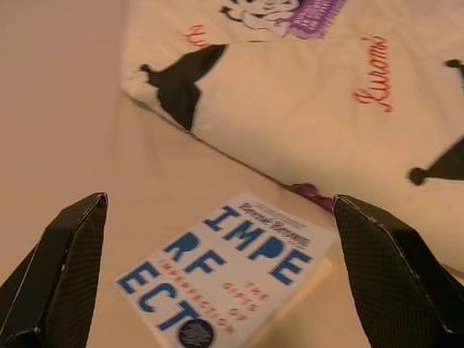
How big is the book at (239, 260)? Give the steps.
True size: about 19.0 cm
Edge pixels: (155, 336), (291, 214)
Size in the image = sqrt((291 - 155)^2 + (336 - 214)^2) = 183 px
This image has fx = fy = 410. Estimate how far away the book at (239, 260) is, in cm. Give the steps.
Depth = focal length * true size / size in the image = 410 * 19.0 / 183 = 42.6 cm
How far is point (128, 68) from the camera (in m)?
0.609
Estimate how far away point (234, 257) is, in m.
0.425
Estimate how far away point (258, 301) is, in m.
0.382
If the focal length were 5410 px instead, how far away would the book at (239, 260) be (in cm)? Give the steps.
Depth = focal length * true size / size in the image = 5410 * 19.0 / 183 = 561.7 cm
